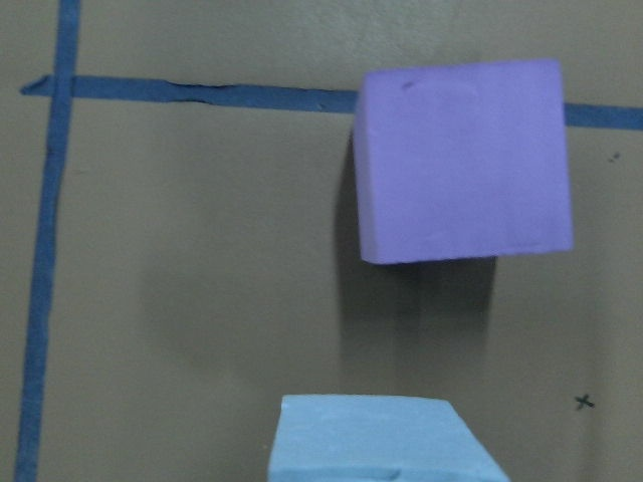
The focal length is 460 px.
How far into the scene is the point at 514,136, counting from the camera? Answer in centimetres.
I'd estimate 14.6 centimetres.
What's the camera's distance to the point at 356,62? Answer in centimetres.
Roughly 20.8 centimetres.
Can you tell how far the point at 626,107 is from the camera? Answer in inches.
Its depth is about 8.2 inches.
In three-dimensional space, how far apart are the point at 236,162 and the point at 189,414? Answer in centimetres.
11.3 centimetres
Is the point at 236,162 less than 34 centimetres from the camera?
yes
